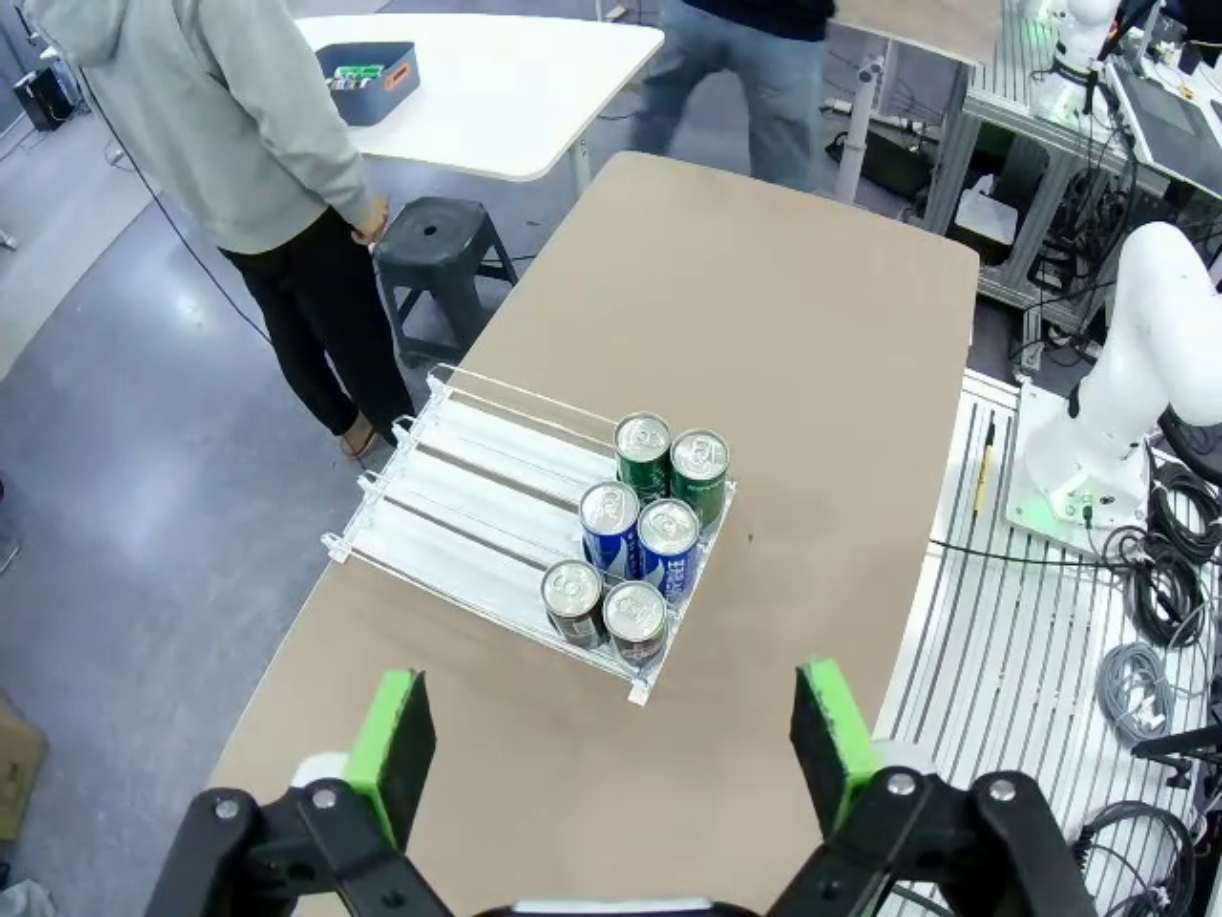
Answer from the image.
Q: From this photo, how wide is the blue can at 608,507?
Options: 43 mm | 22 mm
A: 43 mm
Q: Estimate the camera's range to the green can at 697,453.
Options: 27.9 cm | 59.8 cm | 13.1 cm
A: 59.8 cm
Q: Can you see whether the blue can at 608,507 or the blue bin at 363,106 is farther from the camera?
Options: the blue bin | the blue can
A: the blue bin
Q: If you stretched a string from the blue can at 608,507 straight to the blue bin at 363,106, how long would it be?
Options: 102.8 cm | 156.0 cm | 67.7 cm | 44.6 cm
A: 102.8 cm
